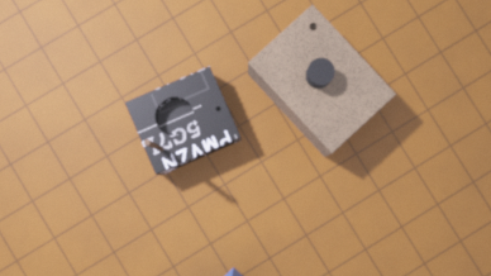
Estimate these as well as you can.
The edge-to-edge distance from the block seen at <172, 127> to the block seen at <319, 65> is 1.2 inches.
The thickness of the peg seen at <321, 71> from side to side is 0.9 inches.
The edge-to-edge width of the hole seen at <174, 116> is 1.4 inches.
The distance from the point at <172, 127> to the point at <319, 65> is 5.5 inches.
